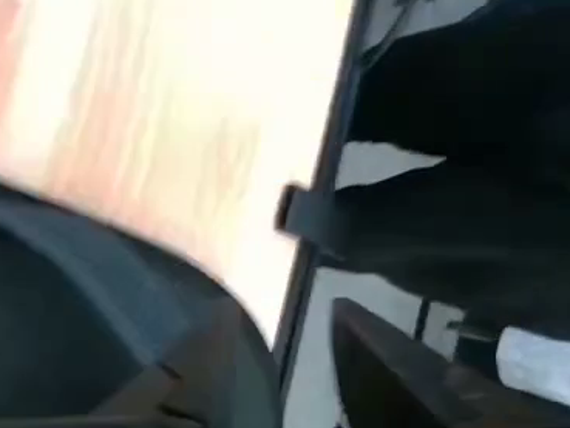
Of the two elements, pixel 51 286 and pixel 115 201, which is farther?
pixel 115 201

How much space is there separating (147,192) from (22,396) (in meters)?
0.089

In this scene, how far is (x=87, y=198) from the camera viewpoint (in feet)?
0.601

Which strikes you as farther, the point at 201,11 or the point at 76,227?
the point at 201,11

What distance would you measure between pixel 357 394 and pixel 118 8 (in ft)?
0.554

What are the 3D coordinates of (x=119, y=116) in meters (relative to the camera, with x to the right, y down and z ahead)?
(-0.065, -0.038, 0.192)

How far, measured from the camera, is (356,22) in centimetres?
28.6

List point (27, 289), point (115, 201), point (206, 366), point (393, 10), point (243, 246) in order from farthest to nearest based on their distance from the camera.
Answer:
point (393, 10)
point (243, 246)
point (115, 201)
point (27, 289)
point (206, 366)

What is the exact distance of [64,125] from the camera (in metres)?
0.177

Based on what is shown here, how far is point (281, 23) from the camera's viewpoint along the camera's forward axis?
0.253 meters

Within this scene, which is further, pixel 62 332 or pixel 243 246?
pixel 243 246

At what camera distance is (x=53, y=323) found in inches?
6.38

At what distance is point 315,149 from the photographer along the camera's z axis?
27.0 centimetres

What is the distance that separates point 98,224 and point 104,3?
0.084m

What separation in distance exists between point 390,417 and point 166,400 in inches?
1.38

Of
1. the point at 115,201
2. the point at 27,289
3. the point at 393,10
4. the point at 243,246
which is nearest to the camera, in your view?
the point at 27,289

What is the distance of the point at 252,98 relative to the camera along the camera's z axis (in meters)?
0.239

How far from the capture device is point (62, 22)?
6.85 inches

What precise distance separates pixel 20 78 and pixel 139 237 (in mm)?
73

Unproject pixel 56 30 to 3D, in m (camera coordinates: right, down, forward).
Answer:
(-0.082, -0.066, 0.172)

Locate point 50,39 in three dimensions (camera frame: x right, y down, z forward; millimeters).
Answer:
(-83, -62, 171)

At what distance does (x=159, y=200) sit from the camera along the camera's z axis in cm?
20.6
